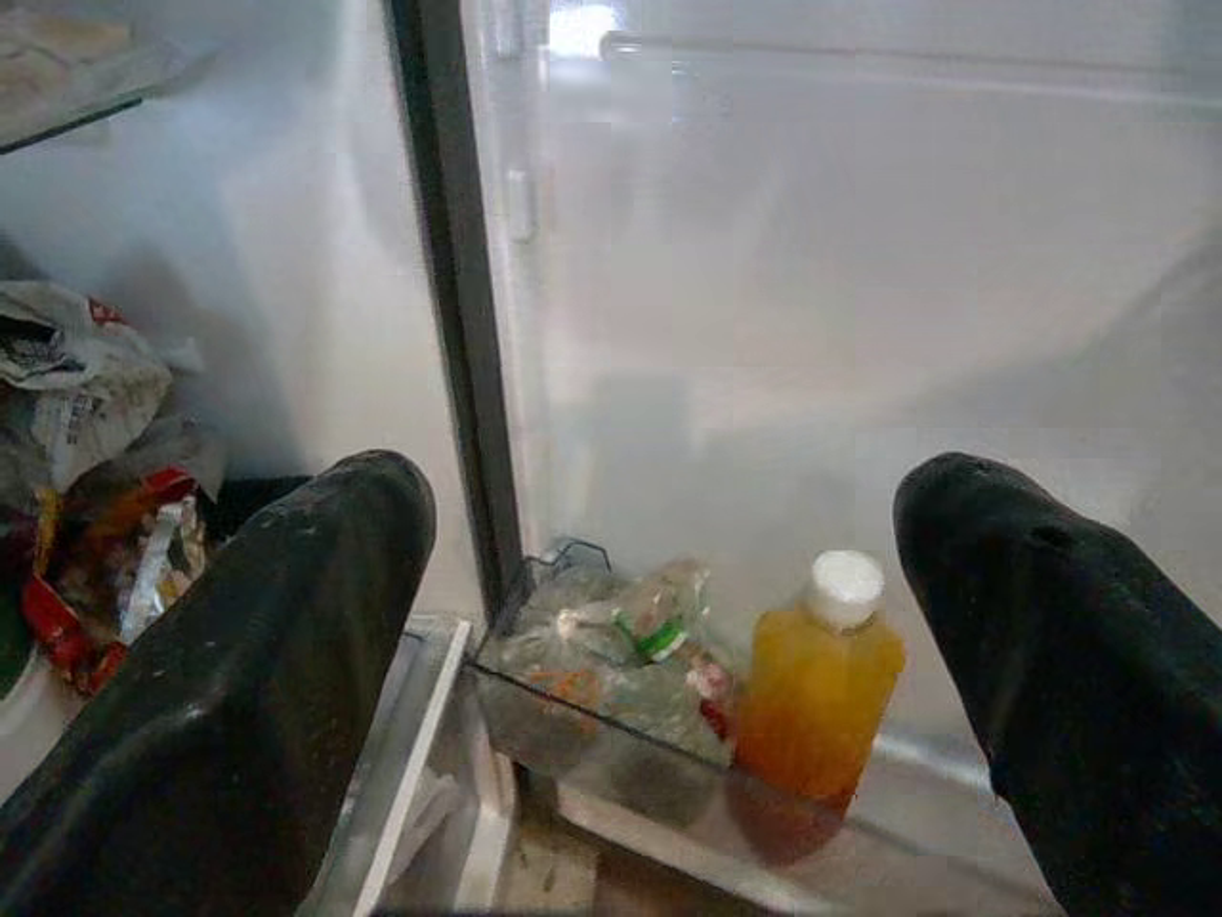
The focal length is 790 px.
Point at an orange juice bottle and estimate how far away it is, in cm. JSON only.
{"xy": [825, 658], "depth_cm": 33.7}
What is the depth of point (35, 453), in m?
0.381
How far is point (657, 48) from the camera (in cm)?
30.7
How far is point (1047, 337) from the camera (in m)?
0.319
